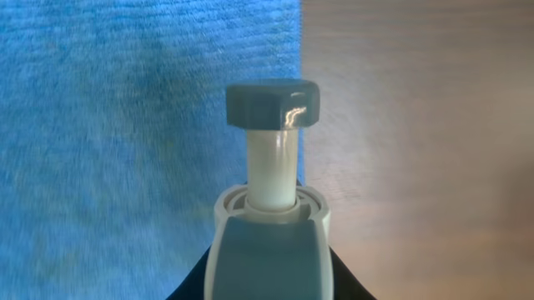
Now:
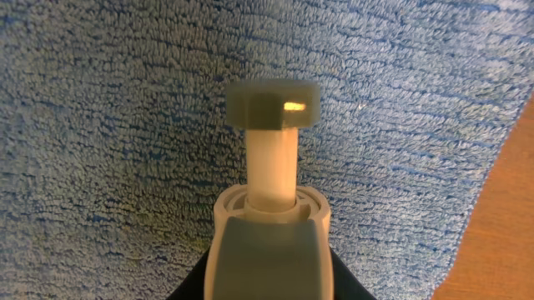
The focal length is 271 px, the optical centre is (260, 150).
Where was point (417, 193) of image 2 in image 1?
hidden
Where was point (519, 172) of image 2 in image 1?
[314, 63]
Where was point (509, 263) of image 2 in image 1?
[335, 114]
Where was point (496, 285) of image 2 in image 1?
[334, 129]
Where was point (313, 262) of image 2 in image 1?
on the gripper
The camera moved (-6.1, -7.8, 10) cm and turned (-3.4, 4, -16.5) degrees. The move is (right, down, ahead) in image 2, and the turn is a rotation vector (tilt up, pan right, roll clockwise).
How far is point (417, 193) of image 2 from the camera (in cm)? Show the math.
In image 1: hidden, so can't triangulate
Depth ≈ 10.8 cm
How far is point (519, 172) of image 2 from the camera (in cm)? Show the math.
In image 1: (314, 63)
Lens distortion: small
Corrected for the turn = (314, 63) rotated by (3.4, -4, 16.5) degrees = (320, 63)
Parallax in x = 320 - 519 = -199 px
Pixels from centre = 320 - 260 = 60 px
Depth = (focal length * move right - pixels from centre * move ahead) / parallax = (271 * (-6.1) - 60 * 10) / (-199) = (-1653.1 - 600) / (-199) = -2253.1 / (-199) = 11.3 cm
